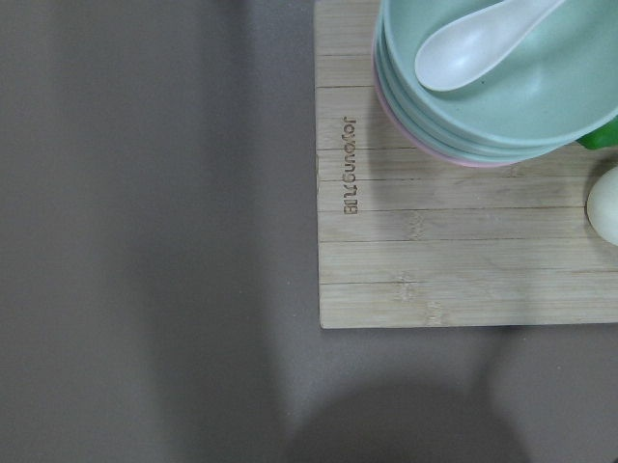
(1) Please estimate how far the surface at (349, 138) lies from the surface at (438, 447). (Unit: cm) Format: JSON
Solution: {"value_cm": 24}
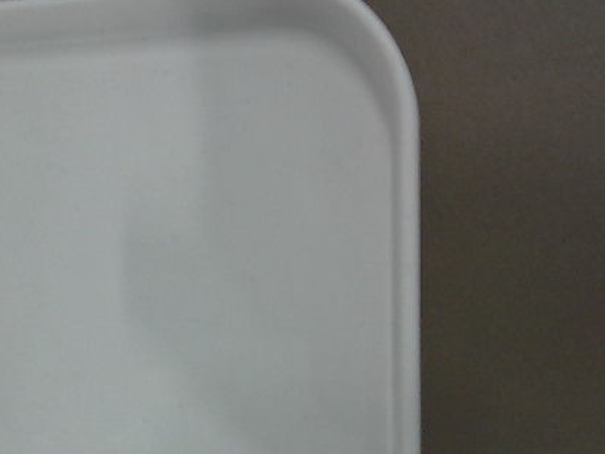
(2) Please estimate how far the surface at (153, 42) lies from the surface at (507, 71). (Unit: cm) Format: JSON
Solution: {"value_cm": 10}
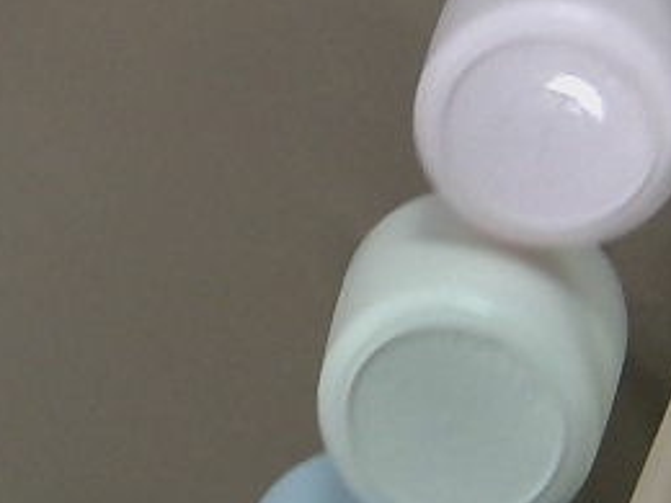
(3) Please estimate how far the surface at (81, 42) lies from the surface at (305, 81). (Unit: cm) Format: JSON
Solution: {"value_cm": 9}
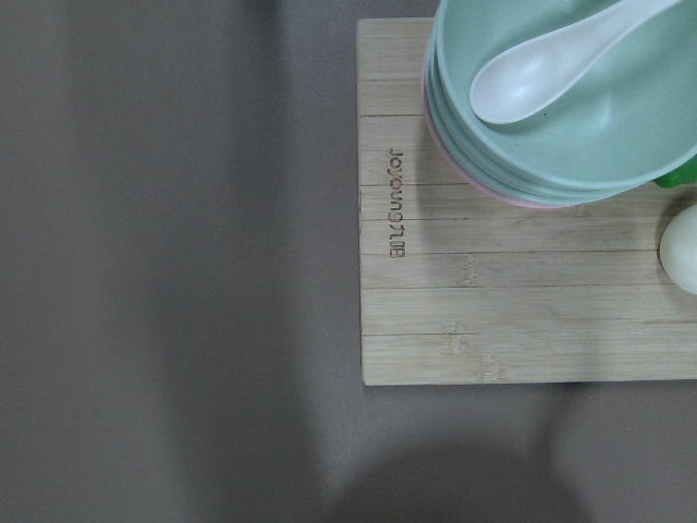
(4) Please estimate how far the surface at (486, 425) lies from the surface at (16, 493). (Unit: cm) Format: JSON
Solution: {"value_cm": 33}
